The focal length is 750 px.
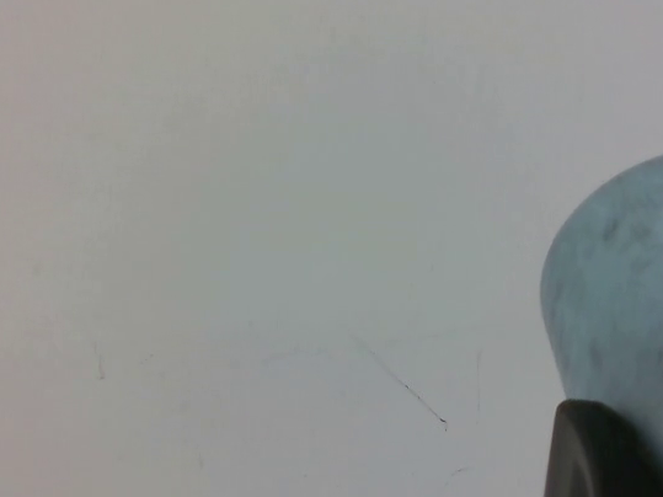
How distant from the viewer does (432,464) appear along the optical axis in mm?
489

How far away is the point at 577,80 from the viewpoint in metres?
0.435

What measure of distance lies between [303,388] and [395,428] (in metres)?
0.069

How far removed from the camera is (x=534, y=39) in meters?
0.424

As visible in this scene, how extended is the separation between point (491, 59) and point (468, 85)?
0.061 feet

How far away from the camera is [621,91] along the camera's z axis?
443mm

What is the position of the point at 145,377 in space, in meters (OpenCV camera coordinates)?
(-0.105, 0.073, 0.421)

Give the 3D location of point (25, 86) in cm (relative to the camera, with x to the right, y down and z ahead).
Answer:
(-14.9, -7.9, 37.0)

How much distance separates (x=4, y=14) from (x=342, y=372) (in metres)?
0.266

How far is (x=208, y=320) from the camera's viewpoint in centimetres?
42.7

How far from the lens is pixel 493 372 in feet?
1.578

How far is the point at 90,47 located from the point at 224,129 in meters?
0.077

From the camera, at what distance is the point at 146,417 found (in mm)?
427

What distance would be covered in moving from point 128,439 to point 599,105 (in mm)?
334

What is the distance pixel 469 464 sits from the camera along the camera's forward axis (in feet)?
1.619

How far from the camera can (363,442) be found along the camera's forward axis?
47.4cm

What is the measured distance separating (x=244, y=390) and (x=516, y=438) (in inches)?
7.35

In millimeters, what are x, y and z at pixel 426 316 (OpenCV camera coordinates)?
(59, 42, 462)
